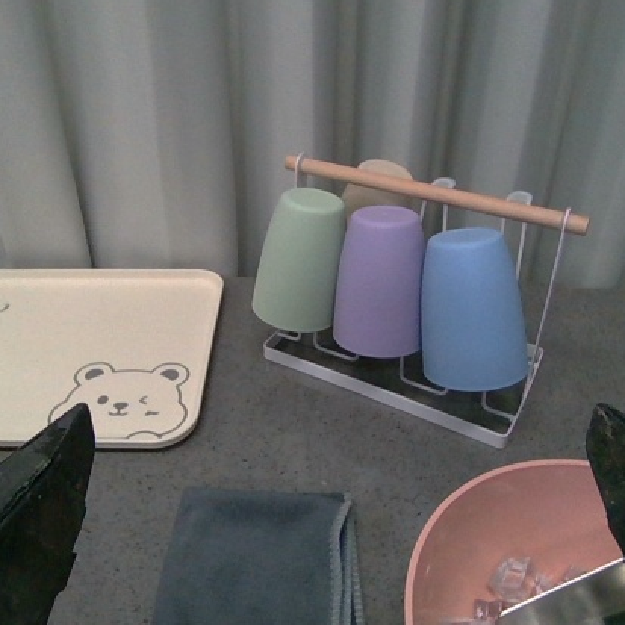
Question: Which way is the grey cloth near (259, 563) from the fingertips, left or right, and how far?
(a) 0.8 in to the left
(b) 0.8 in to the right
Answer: (a) 0.8 in to the left

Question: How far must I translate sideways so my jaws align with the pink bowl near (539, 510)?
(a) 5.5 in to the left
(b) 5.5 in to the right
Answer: (b) 5.5 in to the right

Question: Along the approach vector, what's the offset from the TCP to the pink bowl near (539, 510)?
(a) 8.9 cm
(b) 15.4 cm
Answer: (b) 15.4 cm

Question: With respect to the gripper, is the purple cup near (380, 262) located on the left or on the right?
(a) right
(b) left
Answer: (a) right

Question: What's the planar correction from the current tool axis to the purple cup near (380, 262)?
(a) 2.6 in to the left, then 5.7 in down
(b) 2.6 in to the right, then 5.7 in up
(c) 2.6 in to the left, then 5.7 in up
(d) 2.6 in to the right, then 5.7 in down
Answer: (d) 2.6 in to the right, then 5.7 in down

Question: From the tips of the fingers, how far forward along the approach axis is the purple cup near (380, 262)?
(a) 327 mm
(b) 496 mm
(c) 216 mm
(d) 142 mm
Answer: (a) 327 mm

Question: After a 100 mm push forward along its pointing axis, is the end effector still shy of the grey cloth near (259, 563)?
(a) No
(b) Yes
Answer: (b) Yes

